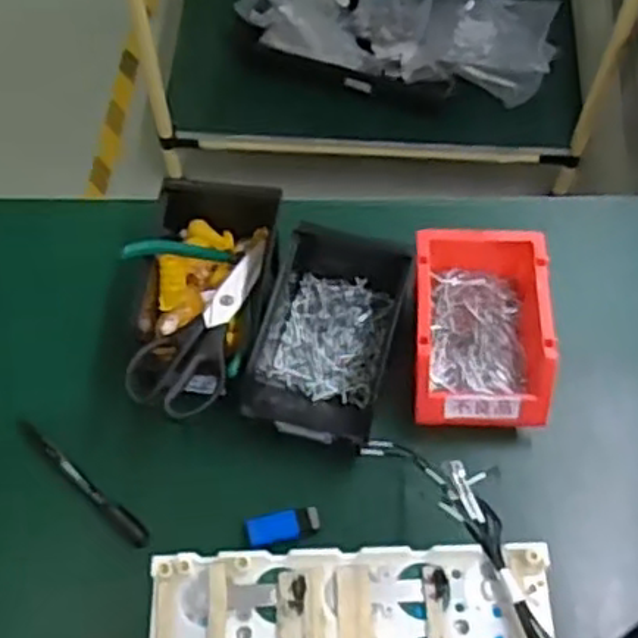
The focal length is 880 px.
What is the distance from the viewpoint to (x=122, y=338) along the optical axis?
30.43 inches

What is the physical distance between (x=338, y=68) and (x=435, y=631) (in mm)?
1476

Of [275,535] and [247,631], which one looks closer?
[247,631]

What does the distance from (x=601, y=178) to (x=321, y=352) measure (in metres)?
1.21

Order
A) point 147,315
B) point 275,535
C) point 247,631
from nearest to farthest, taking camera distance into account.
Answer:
point 247,631
point 275,535
point 147,315

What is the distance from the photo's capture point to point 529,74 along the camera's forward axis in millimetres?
1775

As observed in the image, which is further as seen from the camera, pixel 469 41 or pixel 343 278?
pixel 469 41

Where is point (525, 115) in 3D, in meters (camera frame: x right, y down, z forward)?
(0.418, -0.412, 1.790)

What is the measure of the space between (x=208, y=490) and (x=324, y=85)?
1252 mm

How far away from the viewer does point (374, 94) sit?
71.55 inches

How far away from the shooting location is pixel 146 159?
6.369ft

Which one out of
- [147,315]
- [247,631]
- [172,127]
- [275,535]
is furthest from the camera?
[172,127]

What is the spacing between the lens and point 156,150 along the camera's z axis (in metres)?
1.96

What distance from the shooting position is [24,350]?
2.899ft

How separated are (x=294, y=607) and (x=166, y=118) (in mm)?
1421

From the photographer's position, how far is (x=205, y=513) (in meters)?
0.76

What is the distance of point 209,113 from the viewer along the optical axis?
1.88 meters

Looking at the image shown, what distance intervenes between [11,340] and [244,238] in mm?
259

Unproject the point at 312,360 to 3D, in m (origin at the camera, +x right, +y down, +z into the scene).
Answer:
(-0.006, 0.037, 0.767)

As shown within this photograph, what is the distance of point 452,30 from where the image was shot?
1.86 meters

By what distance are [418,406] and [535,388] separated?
0.319ft

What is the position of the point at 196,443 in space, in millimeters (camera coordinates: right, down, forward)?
(-105, 106, 750)

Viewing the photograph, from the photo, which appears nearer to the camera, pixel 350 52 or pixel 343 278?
pixel 343 278
